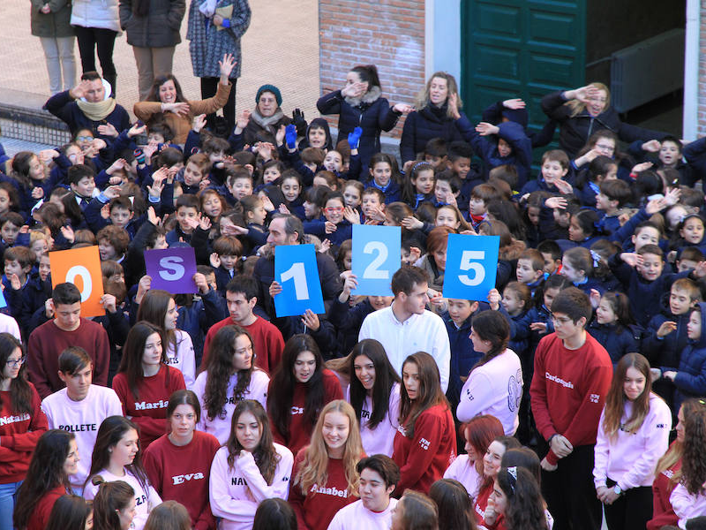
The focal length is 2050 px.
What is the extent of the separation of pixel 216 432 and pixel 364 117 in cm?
988

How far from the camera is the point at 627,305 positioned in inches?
571

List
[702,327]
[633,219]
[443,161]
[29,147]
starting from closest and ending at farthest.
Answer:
[702,327], [633,219], [443,161], [29,147]

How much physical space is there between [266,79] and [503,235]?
13.6 meters

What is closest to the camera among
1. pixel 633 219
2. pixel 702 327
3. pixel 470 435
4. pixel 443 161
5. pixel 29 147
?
pixel 470 435

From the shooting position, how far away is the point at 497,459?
11.3 metres

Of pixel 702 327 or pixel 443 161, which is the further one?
pixel 443 161

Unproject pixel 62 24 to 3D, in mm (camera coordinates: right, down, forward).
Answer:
(-3891, -3218, 27457)

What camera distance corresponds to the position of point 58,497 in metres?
10.9

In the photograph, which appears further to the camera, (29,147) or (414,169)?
(29,147)

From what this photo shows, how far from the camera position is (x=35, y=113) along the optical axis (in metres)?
27.7

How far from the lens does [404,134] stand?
22744 mm

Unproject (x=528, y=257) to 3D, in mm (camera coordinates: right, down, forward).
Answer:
(1359, -58, 15941)

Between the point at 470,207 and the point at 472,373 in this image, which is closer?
the point at 472,373

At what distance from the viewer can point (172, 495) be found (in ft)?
40.4

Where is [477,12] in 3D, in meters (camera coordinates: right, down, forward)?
(1.57, -3.17, 25.81)

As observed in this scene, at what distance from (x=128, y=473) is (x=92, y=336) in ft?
9.50

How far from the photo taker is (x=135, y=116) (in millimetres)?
25350

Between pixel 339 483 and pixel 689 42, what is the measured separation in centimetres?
1131

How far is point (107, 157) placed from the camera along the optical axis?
22.8 meters

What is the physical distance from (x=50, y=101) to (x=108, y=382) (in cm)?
945

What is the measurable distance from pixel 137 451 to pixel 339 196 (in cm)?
646

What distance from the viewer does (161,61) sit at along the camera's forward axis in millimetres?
26721
